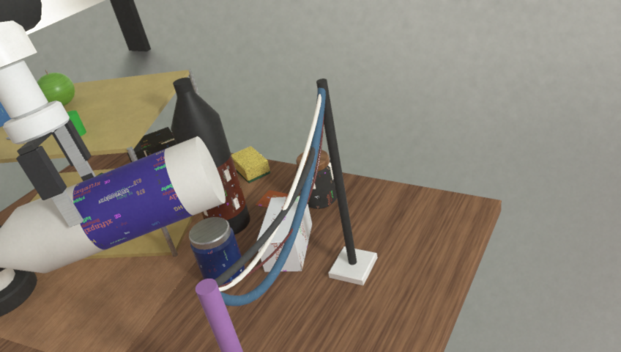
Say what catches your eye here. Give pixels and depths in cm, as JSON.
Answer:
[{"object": "jar", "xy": [214, 248], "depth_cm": 85.0}]

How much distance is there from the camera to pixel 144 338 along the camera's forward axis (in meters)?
0.83

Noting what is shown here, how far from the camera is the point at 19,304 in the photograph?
3.100 ft

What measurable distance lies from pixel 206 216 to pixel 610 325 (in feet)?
3.80

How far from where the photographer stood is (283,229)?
2.920 ft

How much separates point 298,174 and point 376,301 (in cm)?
27.8

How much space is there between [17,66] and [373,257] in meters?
0.59

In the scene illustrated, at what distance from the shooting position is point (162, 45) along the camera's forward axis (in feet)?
13.73

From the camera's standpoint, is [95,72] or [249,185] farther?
[95,72]

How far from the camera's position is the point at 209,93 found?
3.22 m

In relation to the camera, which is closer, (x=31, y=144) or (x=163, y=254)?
(x=31, y=144)

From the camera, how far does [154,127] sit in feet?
9.71

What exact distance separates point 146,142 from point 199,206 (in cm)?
56.1

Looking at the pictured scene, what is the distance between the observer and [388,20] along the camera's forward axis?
3.77m

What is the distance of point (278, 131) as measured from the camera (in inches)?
104.84

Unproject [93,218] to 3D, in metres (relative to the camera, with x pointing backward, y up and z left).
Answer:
(-0.596, -0.048, 0.249)

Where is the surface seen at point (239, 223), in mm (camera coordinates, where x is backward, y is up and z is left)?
(-1007, -92, 138)

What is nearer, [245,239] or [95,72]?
[245,239]
